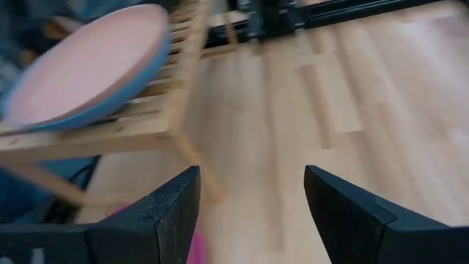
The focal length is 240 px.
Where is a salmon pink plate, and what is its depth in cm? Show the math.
Position in the image: (95, 70)
Edges: (15, 127), (168, 20)
Span in the image = √((168 − 15)² + (127 − 20)²) = 187 px
Real span ≈ 18.2 cm
Distance = focal length × real span ÷ span in the image = 240 × 18.2 ÷ 187 = 23.4 cm
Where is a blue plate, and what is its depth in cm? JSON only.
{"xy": [111, 105], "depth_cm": 21.8}
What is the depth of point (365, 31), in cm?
49.4
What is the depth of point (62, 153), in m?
0.255
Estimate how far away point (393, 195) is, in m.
0.288
